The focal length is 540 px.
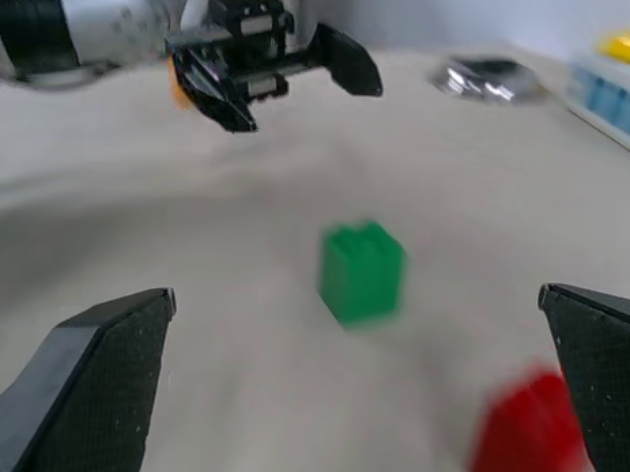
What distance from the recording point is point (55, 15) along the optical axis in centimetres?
33.7

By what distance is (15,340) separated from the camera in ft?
0.876

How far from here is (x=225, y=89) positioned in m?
0.332

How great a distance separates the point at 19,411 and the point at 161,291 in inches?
1.60

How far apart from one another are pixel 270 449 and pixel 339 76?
0.254 metres

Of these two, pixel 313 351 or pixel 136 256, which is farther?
pixel 136 256

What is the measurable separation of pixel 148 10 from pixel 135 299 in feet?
1.041

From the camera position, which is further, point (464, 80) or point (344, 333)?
point (464, 80)

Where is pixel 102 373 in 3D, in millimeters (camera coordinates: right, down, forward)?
(-28, 18, 72)

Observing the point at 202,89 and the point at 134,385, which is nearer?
the point at 134,385

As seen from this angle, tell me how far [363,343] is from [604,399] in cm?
18.8

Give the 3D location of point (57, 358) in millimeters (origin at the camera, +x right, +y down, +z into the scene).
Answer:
(-33, 16, 69)

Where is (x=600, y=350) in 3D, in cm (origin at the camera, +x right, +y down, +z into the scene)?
(4.4, 1.8, 8.0)

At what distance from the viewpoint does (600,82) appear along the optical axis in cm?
54.4

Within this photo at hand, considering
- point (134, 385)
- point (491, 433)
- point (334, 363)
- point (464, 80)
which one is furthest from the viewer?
point (464, 80)

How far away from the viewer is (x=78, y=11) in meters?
0.341

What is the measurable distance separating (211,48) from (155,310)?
10.79 inches

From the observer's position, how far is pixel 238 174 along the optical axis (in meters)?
0.428

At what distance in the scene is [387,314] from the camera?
10.73 inches

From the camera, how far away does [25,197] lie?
0.396 metres

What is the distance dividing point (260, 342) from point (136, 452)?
0.184m

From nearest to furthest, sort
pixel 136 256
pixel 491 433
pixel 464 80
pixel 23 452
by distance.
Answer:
pixel 23 452
pixel 491 433
pixel 136 256
pixel 464 80

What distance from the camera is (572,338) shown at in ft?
0.298
